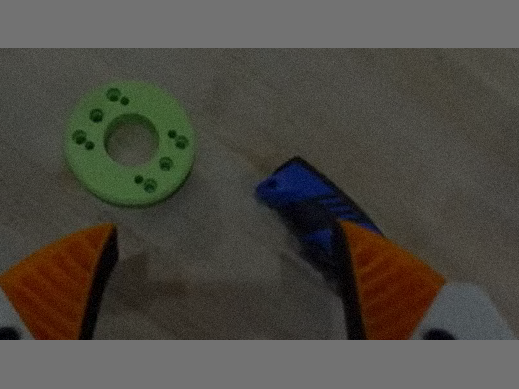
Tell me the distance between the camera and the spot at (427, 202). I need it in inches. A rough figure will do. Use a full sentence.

The camera sees the spot at (427, 202) at a depth of 15in.

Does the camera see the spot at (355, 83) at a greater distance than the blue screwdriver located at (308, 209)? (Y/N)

Y

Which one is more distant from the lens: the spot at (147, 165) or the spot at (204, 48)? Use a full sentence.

Between the spot at (147, 165) and the spot at (204, 48), the more distant from the lens is the spot at (204, 48).

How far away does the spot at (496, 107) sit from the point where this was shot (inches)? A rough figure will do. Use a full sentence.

The depth of the spot at (496, 107) is 17in.

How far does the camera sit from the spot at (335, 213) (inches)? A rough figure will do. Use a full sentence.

The distance between the camera and the spot at (335, 213) comes out to 13in.

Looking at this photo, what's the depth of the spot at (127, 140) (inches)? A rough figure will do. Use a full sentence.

Measured from the camera, the spot at (127, 140) is 13in away.

